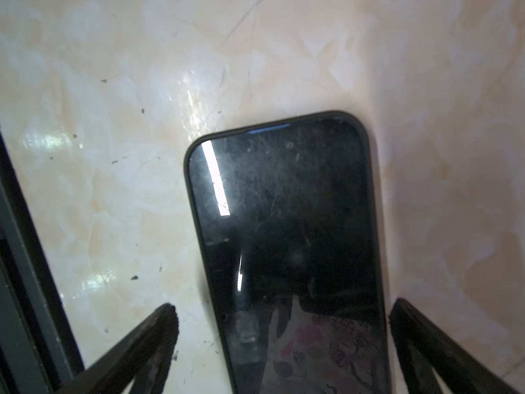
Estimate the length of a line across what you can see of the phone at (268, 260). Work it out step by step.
Real size ≈ 7.6 cm
Endpoints: (204, 267), (378, 250)
Apparent size = √((378 − 204)² + (267 − 250)²) = 175 px
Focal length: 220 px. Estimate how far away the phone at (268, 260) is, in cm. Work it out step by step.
Depth = focal length × real size ÷ apparent size = 220 × 7.6 ÷ 175 = 9.6 cm
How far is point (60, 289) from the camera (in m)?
0.118
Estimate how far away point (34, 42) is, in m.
0.100
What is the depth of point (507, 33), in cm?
8.3
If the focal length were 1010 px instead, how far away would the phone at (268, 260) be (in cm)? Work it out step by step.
Depth = focal length × real size ÷ apparent size = 1010 × 7.6 ÷ 175 = 43.9 cm
